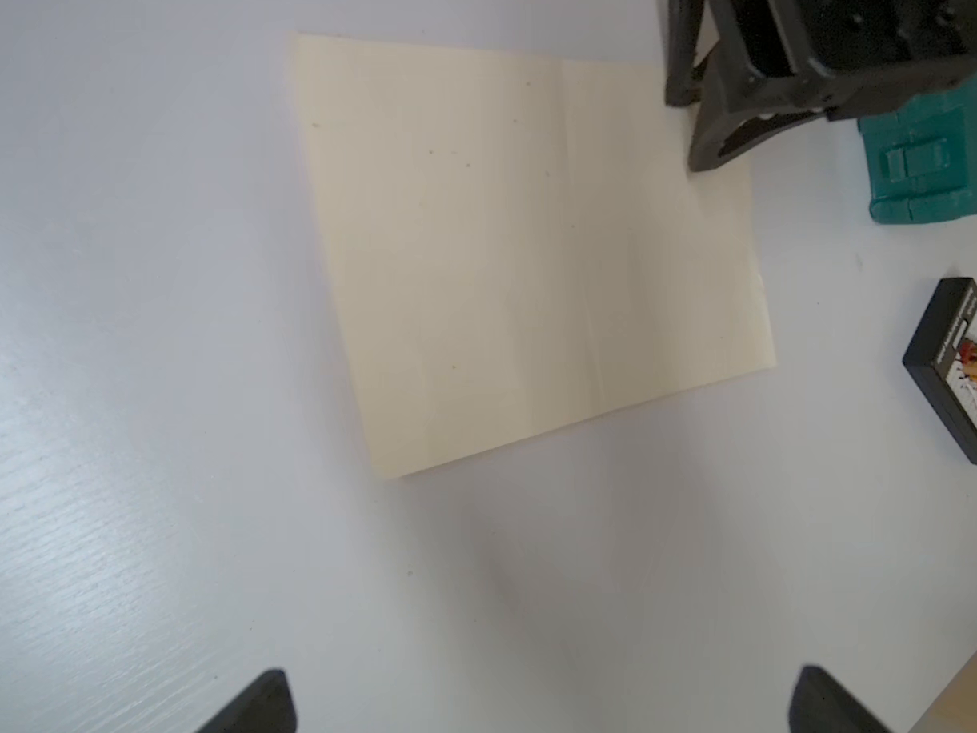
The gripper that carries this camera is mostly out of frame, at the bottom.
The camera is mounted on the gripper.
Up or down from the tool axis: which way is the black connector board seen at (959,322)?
The gripper should go down.

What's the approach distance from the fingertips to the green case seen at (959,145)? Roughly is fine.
Estimated 0.25 m.

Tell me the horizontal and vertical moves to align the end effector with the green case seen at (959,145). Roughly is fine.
Jog 0.22 m right and 0.07 m up.

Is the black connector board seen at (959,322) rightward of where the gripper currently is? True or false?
True.

